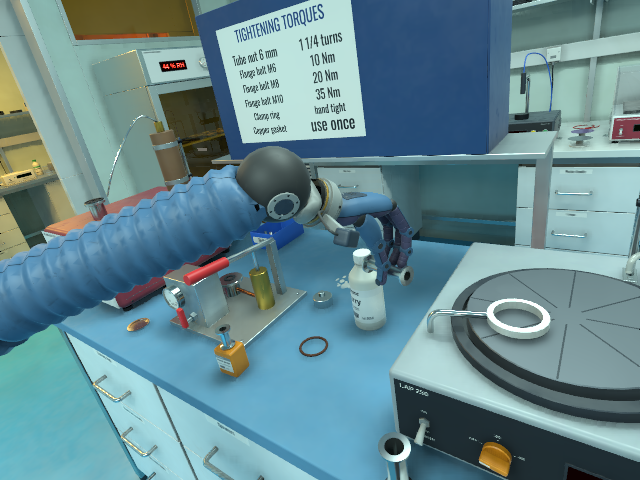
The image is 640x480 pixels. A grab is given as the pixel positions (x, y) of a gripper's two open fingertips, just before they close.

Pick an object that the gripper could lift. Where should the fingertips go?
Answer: [[372, 464], [420, 462]]

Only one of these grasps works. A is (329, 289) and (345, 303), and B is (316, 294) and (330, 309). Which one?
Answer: B

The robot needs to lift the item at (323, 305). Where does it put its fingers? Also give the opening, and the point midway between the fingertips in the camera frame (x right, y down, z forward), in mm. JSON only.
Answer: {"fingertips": [[310, 304], [336, 299]], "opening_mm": 66, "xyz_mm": [9, 150, 919]}

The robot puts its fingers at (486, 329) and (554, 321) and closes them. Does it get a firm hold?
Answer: Yes

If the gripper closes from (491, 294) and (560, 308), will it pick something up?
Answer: No

